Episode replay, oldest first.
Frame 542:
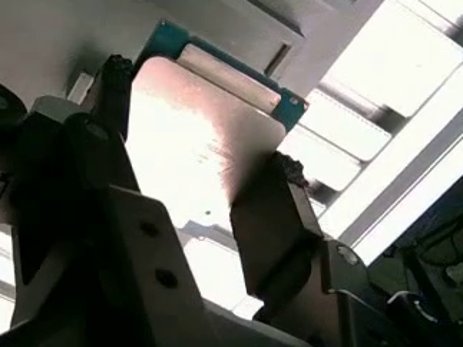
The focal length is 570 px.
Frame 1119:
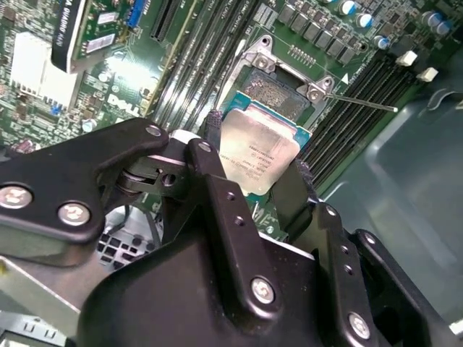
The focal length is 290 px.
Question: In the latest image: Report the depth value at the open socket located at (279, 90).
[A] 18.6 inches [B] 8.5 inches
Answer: B

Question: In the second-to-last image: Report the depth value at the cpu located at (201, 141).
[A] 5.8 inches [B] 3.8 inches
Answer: A

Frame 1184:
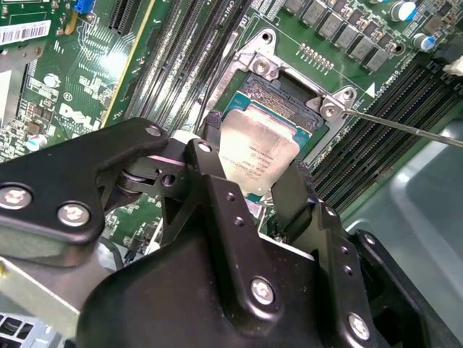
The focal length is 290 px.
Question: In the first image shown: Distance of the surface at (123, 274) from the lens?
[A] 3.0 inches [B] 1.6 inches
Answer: A

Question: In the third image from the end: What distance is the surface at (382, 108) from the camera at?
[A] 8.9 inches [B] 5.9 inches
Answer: A

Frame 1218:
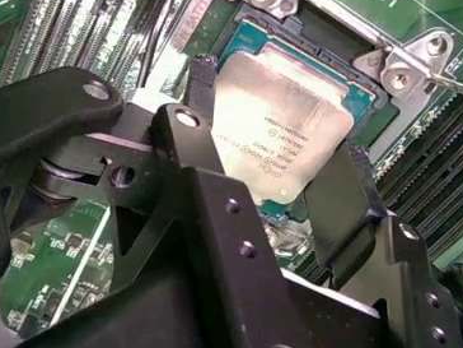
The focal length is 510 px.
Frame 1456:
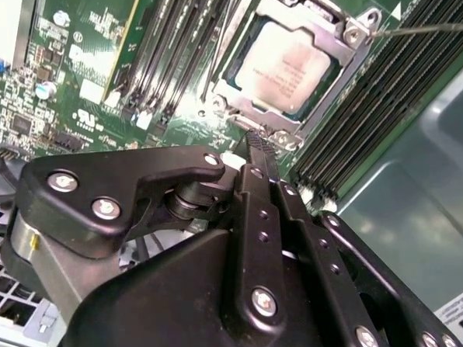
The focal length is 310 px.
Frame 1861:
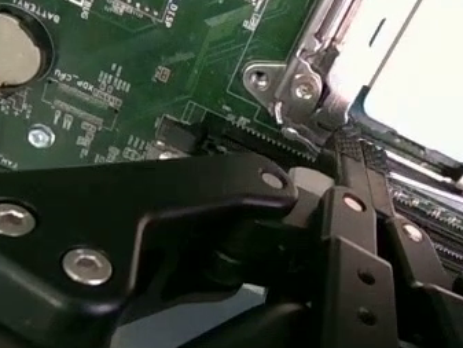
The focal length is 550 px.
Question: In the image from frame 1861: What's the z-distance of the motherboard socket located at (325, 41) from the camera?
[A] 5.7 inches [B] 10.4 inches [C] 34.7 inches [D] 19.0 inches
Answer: A

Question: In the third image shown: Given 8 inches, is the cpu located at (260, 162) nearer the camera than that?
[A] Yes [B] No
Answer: A

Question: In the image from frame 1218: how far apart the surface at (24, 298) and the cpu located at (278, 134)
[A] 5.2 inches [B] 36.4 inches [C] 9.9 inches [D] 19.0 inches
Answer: A

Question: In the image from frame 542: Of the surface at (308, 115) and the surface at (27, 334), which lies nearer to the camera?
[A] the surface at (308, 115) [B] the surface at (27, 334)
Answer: B

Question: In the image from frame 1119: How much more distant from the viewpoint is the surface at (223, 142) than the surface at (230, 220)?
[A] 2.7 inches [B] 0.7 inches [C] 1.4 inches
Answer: A

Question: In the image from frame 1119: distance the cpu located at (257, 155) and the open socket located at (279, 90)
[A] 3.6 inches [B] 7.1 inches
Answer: A

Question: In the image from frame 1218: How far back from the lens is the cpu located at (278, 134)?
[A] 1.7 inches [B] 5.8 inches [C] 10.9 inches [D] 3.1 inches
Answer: B

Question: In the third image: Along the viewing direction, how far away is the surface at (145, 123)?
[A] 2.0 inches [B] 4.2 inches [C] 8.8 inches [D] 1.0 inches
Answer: B

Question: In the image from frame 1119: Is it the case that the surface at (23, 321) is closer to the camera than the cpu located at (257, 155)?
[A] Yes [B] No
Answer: B

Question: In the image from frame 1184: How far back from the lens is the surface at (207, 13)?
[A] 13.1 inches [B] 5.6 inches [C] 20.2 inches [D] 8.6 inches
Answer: B

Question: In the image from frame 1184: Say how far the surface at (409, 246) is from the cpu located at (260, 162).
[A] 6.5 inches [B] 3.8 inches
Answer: B

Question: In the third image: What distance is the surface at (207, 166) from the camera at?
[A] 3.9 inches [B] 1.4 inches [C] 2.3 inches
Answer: A

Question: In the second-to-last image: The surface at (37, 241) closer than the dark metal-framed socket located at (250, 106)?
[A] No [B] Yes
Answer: B

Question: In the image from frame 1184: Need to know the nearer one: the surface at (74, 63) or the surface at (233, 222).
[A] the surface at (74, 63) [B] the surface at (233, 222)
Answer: B

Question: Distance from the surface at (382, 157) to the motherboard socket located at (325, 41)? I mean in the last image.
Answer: 1.4 inches

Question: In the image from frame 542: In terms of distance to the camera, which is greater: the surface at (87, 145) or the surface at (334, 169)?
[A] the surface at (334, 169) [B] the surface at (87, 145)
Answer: A

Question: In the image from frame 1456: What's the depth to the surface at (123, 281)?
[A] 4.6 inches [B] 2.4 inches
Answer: B

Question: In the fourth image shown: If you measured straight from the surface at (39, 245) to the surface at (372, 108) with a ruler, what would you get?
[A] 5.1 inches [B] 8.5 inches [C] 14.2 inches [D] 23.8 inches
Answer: A

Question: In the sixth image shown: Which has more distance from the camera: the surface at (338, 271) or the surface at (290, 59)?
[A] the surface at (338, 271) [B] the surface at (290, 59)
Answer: B

